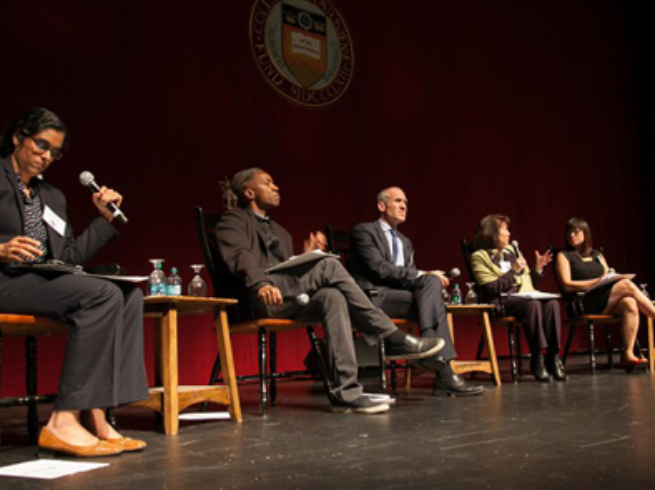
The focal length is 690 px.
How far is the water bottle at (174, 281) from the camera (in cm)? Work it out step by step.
Endpoints: (174, 267), (174, 295)
Real span ≈ 11.6 cm
Span in the image = 295 - 267 = 28 px
Depth = focal length · real span / span in the image = 690 · 11.6 / 28 = 285.9 cm
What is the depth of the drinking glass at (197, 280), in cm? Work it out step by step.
Endpoints: (198, 263), (196, 296)
Real span ≈ 14.8 cm
Span in the image = √((198 - 196)² + (296 - 263)²) = 33 px
Depth = focal length · real span / span in the image = 690 · 14.8 / 33 = 309.5 cm
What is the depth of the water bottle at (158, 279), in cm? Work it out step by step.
Endpoints: (157, 258), (157, 295)
Real span ≈ 15.1 cm
Span in the image = 295 - 258 = 37 px
Depth = focal length · real span / span in the image = 690 · 15.1 / 37 = 281.6 cm
